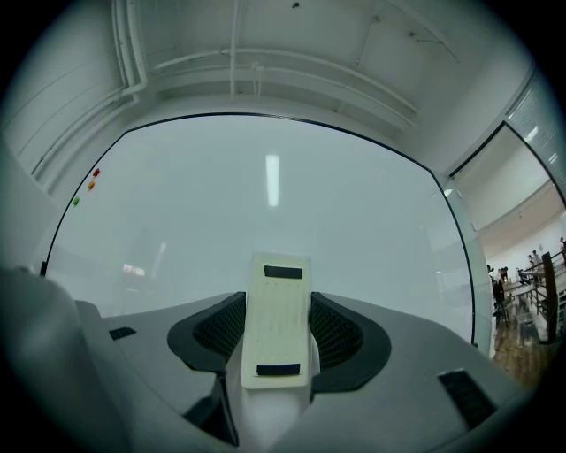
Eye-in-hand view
Tell me how far into the scene the cream rectangular plastic eraser located at (276,323) sits, measured from the camera. (in cm)
9.6 centimeters

Work out how far the spot at pixel (273,175) is from the spot at pixel (207,190). (in cm)
9.9 centimeters

What's the range from the camera to the spot at pixel (273,175)? (in cm)
19.4 centimeters

Compute the norm of the vector from the spot at pixel (246,206) to the cream rectangular plastic eraser located at (276,323). (in cm)
13.1 centimeters

In this picture, how far from the camera is the spot at pixel (275,234)? (in cm)
15.2 centimeters

what depth is the spot at pixel (356,295) at
(in cm)
12.7 centimeters

